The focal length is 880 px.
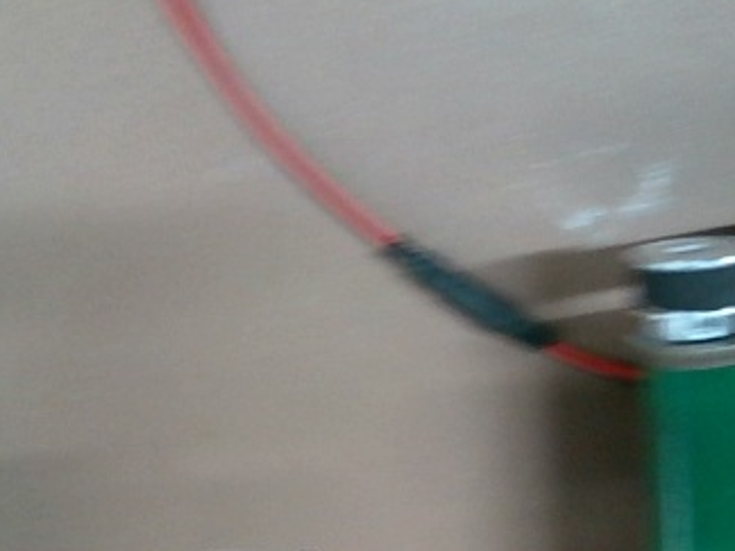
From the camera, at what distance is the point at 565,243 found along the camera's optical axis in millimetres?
280

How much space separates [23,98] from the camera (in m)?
0.247

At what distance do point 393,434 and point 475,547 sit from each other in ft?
0.170

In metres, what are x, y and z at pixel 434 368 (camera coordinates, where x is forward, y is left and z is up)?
(0.282, -0.021, -0.030)

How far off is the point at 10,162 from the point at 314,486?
0.138 metres

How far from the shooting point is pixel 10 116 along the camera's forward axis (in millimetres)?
248

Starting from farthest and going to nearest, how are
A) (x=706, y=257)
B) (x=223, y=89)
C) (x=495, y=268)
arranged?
(x=495, y=268) → (x=223, y=89) → (x=706, y=257)

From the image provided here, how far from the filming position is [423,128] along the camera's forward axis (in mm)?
266

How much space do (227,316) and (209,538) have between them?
76mm

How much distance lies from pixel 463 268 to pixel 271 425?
0.257ft

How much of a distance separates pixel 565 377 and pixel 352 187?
0.094m

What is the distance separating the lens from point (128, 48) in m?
0.249

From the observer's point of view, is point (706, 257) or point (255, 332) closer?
point (706, 257)

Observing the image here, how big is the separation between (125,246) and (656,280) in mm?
148

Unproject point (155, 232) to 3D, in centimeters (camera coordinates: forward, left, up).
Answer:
(26.0, 6.4, 1.3)

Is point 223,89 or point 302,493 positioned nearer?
point 223,89

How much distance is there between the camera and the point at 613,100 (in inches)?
10.73

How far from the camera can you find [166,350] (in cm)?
26.8

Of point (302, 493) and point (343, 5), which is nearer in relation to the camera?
point (343, 5)

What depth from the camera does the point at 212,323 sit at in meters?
0.268

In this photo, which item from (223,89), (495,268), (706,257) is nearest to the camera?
(706,257)

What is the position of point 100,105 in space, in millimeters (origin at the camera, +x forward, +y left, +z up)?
(251, 77, 49)

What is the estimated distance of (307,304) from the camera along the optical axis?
0.891 feet
